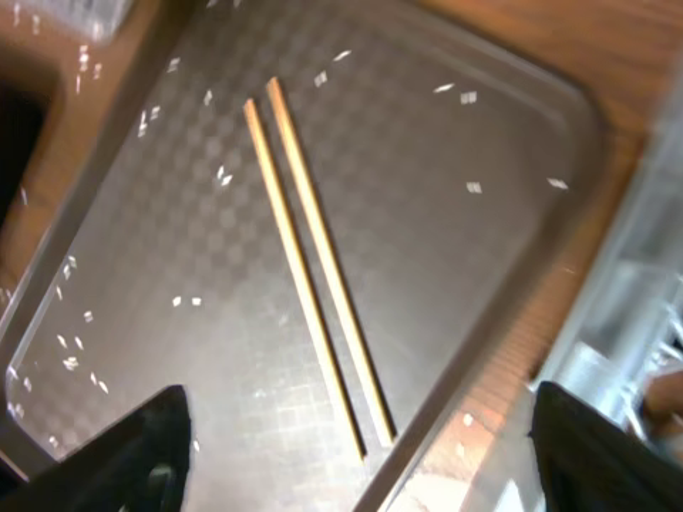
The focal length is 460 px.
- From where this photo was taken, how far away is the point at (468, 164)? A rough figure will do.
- 0.27 m
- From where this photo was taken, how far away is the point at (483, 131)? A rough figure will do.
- 0.27 m
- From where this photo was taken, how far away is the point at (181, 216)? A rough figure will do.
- 0.32 m
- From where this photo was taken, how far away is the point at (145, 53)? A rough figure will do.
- 0.33 m
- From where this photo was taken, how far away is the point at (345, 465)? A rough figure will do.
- 0.29 m
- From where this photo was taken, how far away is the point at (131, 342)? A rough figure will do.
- 0.33 m
